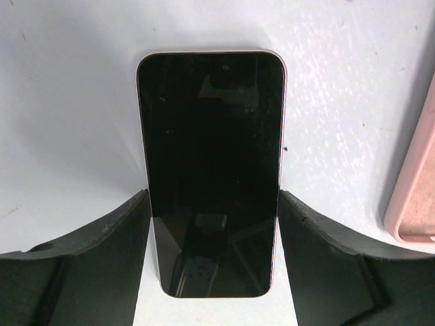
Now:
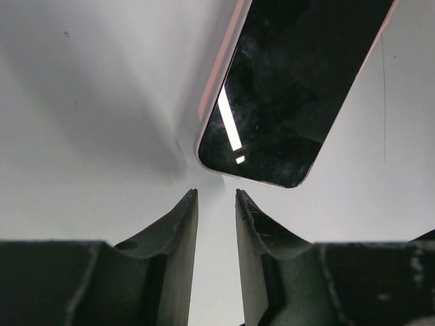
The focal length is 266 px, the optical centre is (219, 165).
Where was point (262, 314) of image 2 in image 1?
on the gripper
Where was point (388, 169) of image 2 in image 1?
out of view
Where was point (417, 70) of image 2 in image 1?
out of view
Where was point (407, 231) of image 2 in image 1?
out of view
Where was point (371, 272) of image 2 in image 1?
on the gripper
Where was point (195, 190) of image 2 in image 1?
on the gripper
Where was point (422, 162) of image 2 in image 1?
out of view
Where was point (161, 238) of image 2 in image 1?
on the gripper
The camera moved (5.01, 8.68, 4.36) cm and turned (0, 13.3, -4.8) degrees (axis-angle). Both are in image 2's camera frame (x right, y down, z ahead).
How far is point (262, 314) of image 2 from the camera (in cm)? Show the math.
Same point in image 1: it moves with the camera, so can't triangulate
Depth ≈ 7.1 cm
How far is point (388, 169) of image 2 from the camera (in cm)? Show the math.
Same point in image 1: out of view, so can't triangulate
Depth ≈ 19.7 cm
